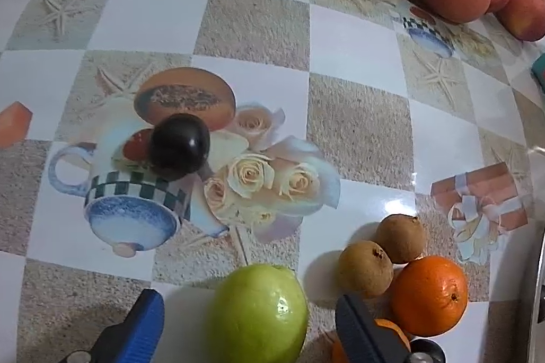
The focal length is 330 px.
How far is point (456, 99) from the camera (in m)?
0.188
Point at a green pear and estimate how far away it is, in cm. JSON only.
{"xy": [257, 317], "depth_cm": 10.8}
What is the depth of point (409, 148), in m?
0.171
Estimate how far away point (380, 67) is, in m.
0.181
